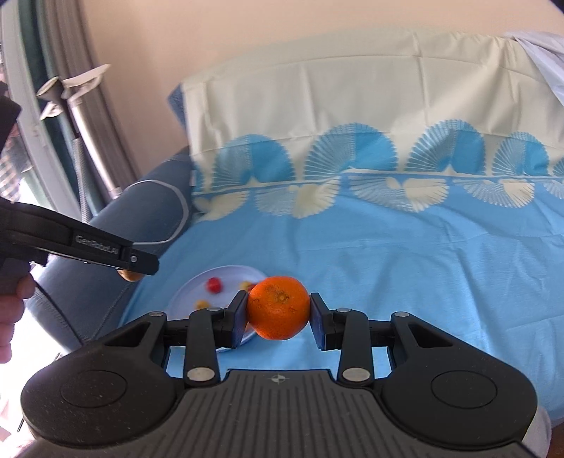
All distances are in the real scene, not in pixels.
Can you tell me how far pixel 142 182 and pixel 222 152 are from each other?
0.255 m

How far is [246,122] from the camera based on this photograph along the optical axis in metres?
0.705

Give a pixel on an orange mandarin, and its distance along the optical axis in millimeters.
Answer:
[279, 307], 121 millimeters

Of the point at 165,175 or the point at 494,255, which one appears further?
the point at 165,175

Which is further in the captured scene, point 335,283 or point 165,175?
point 165,175

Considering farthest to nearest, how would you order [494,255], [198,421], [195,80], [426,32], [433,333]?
[195,80]
[426,32]
[494,255]
[433,333]
[198,421]

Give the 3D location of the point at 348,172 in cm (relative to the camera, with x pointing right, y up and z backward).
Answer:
(17.8, 16.5, -64.9)

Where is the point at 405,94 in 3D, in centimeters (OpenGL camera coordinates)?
(33.2, 37.5, -56.5)

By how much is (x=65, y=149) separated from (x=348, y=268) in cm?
114.8

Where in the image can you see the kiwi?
(129, 276)

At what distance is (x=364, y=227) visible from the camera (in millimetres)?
544

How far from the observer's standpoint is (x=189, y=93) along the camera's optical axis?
0.708 metres

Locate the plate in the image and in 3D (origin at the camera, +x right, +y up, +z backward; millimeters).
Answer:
(187, 294), at (-177, -112, -481)

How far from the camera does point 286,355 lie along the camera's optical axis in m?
0.348

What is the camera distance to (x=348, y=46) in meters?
0.548

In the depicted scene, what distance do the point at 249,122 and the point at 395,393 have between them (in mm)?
756

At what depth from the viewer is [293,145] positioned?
703 mm

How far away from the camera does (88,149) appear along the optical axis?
2.472 ft

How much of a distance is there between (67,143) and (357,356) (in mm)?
1174

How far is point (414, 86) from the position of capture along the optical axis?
546 mm
